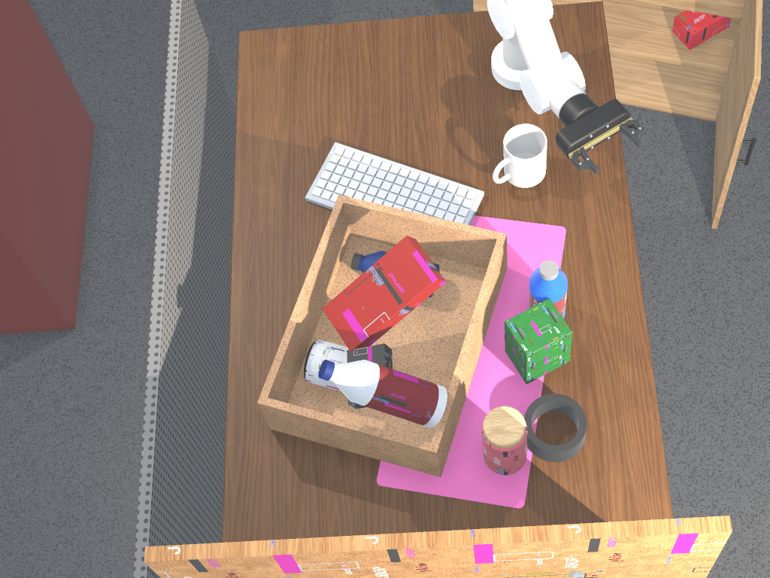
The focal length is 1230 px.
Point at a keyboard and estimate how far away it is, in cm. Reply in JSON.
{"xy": [391, 186], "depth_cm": 225.2}
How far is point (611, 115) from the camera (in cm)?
212.3
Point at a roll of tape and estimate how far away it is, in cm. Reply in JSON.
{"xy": [562, 407], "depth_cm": 201.7}
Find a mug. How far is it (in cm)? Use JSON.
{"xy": [523, 156], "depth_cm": 226.7}
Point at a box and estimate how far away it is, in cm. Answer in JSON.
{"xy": [538, 341], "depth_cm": 197.2}
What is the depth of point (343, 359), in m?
2.04
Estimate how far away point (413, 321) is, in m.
2.14
